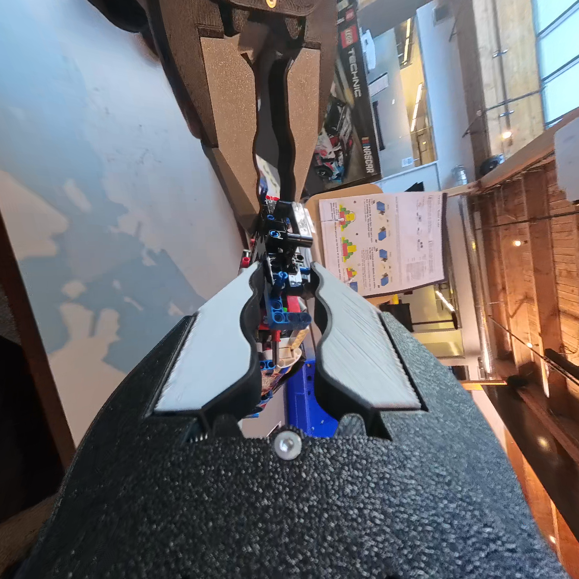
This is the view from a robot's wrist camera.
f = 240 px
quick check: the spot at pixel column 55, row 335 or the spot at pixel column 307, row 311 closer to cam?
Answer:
spot at pixel column 55, row 335
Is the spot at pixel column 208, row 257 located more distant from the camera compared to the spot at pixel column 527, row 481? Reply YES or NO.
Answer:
NO
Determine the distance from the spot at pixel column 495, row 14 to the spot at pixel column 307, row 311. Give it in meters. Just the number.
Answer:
7.937
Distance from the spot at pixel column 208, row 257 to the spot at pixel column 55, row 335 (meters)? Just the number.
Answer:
0.208
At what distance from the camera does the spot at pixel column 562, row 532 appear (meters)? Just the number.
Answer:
4.207
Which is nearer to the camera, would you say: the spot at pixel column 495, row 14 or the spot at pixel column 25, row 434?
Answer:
spot at pixel column 25, row 434
